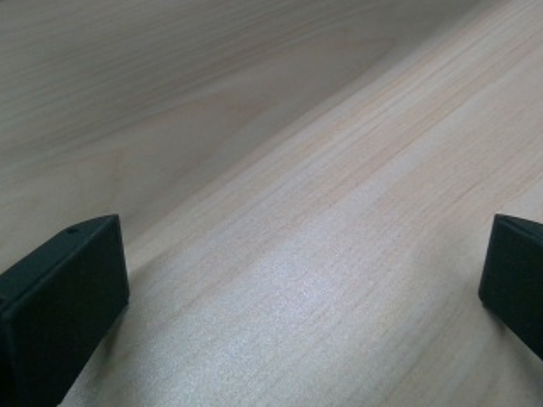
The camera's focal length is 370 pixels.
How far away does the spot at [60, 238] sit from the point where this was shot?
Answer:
0.079 m.
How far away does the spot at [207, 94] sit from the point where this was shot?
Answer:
0.197 m.
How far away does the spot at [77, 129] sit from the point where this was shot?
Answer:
0.182 m.
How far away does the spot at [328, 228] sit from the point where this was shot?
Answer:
0.145 m.
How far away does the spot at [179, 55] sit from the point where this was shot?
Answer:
0.222 m.
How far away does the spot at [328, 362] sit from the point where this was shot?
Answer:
0.115 m.
